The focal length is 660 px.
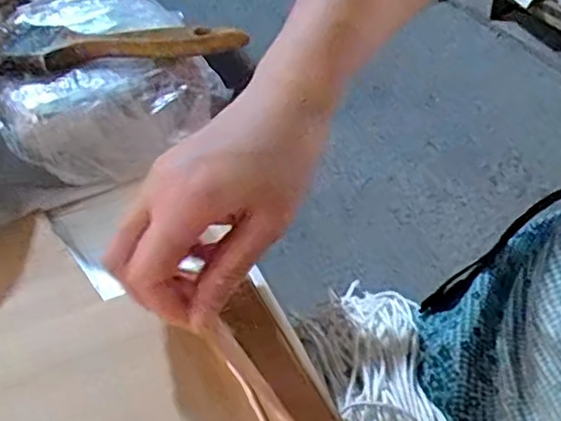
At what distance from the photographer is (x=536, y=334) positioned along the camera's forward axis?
32.3cm

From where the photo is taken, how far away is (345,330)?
17.02 inches

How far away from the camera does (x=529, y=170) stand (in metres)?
1.34

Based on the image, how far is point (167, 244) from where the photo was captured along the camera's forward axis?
0.29m

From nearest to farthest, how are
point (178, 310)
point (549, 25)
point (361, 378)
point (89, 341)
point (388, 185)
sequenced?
point (178, 310), point (89, 341), point (361, 378), point (388, 185), point (549, 25)

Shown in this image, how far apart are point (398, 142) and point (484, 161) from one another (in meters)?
0.18

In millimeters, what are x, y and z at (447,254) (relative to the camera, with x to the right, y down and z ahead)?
(302, 80, 1205)

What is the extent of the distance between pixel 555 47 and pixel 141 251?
1.49 m

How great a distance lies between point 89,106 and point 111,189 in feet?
0.19

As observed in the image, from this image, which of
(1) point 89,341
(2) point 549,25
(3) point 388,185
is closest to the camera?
(1) point 89,341

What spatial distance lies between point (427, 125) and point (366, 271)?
421 millimetres

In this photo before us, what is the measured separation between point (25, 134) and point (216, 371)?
17.8 centimetres

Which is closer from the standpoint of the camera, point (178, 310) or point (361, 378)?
point (178, 310)

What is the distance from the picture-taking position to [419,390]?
1.268 ft

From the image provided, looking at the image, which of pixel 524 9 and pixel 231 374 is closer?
pixel 231 374

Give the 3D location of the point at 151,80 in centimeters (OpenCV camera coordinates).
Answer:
(-7.7, -7.8, 39.3)

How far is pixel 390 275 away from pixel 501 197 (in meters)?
0.28

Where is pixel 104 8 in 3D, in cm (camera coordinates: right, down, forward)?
(-11.9, -13.7, 44.7)

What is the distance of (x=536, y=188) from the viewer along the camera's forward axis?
1299 millimetres

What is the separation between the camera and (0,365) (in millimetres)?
326

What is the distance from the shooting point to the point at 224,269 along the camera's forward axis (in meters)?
0.31

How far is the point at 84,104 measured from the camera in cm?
37.8

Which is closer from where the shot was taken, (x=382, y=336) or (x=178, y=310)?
(x=178, y=310)
